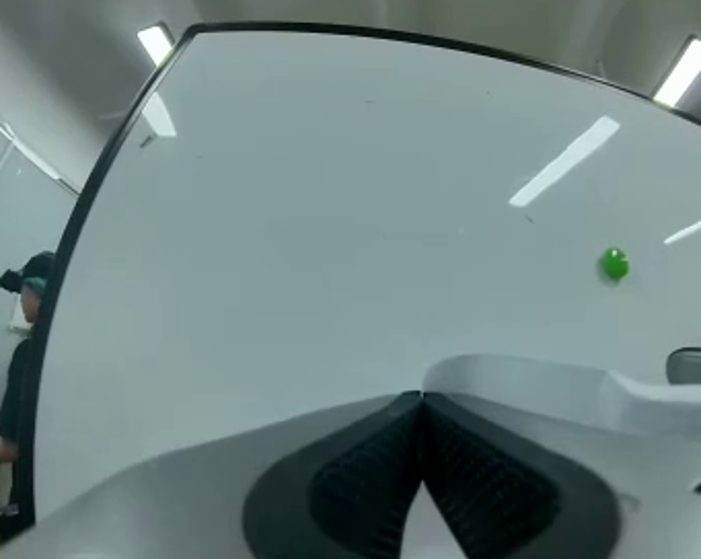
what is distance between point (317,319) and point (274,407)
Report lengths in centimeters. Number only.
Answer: 6.7
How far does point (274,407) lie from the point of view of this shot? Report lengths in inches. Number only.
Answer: 8.2
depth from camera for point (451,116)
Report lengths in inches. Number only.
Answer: 11.2
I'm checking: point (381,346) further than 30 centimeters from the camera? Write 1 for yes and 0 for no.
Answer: 0
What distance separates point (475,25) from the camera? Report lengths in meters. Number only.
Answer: 1.927
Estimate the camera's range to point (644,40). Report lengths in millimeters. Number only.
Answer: 1385
